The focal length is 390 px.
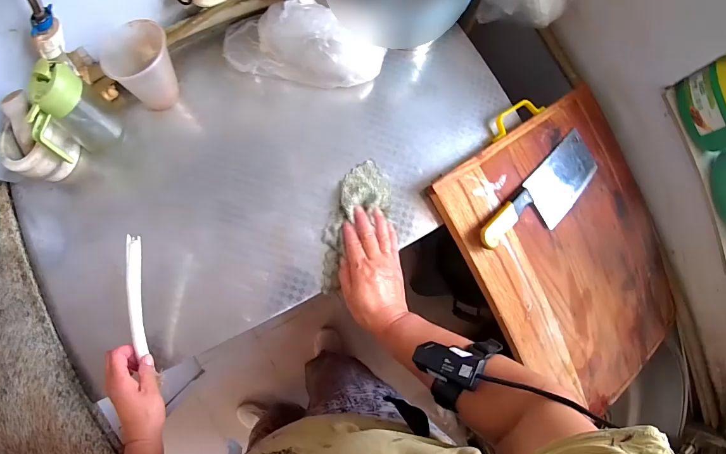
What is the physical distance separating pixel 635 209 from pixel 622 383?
34.0 centimetres

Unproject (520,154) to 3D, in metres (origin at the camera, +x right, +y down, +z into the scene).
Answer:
(0.242, -0.109, 0.555)

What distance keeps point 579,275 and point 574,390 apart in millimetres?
205

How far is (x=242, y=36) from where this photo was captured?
506mm

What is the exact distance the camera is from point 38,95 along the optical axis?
30.6 centimetres

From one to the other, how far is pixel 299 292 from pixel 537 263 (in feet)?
1.170

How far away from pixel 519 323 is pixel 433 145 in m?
0.298

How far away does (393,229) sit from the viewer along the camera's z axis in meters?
0.526

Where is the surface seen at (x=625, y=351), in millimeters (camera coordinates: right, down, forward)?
(517, 241, 605)

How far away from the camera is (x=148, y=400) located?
1.177ft

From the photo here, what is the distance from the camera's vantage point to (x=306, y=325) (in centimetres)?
123.0

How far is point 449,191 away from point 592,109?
36.6cm

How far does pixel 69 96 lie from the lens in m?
0.334

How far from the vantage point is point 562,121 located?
0.582 meters

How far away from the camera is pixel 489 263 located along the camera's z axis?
53.7cm

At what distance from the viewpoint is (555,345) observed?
0.560 metres

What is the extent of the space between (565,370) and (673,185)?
398 millimetres

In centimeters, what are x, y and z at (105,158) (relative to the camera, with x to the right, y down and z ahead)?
(-39.5, -10.6, 50.1)
